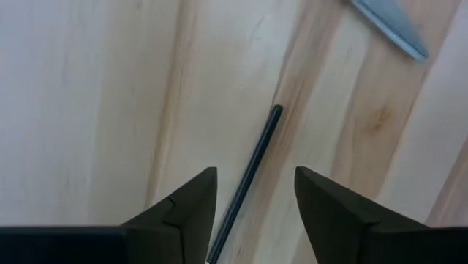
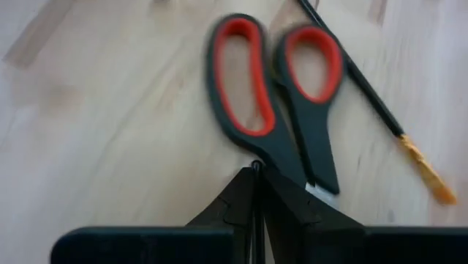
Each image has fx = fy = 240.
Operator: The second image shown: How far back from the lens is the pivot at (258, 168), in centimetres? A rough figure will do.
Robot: Around 11cm.
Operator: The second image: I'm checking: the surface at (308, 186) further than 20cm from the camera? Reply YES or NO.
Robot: NO.
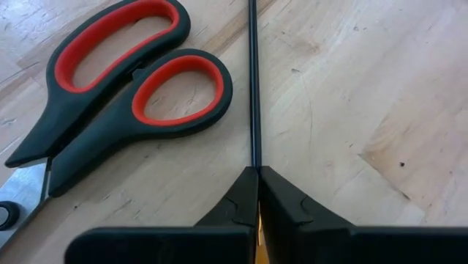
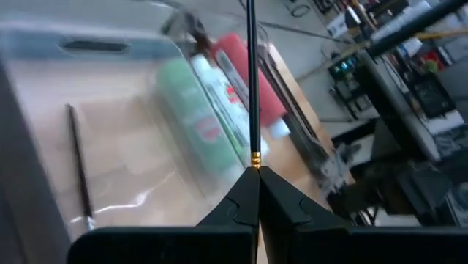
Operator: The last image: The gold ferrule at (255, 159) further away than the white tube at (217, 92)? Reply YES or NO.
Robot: NO.
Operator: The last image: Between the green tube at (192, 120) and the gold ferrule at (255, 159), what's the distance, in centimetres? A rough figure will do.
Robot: My estimate is 17cm.
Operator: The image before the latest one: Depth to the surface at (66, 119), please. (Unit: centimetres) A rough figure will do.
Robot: The camera is 10cm from the surface at (66, 119).
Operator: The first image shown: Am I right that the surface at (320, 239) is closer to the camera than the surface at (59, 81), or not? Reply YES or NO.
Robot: YES.
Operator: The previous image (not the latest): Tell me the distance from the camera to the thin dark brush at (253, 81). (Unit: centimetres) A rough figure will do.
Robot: Maybe 12cm.
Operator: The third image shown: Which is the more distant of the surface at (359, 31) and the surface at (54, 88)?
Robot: My answer is the surface at (359, 31).
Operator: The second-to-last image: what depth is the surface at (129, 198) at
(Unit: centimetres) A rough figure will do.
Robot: 10cm from the camera.
